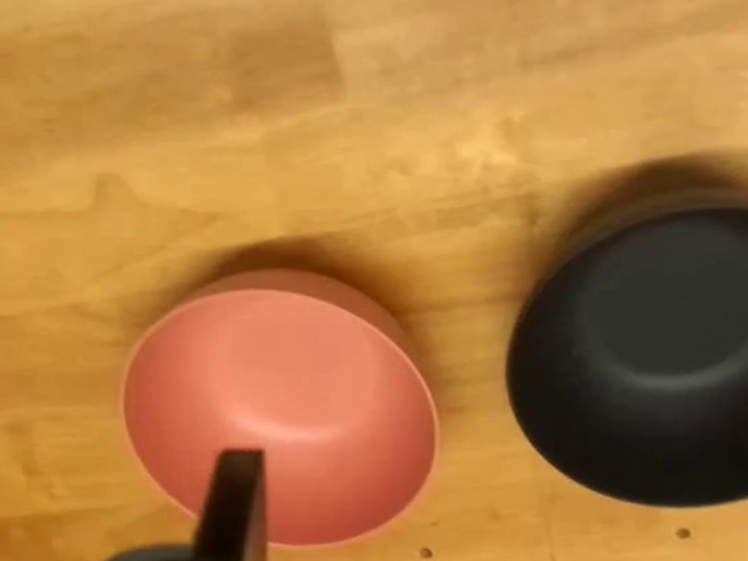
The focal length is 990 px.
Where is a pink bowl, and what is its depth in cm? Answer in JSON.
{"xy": [288, 384], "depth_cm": 57.6}
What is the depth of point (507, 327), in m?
0.536
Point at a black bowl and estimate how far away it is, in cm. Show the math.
Pixel: (697, 350)
Opposite edges: (700, 205), (700, 506)
Size in pixels = 506 - 205 = 301 px
Physical size ≈ 15.8 cm
Depth = focal length · physical size / size in pixels = 990 · 15.8 / 301 = 52.0 cm
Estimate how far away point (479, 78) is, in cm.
46.2
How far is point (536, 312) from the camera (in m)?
0.490
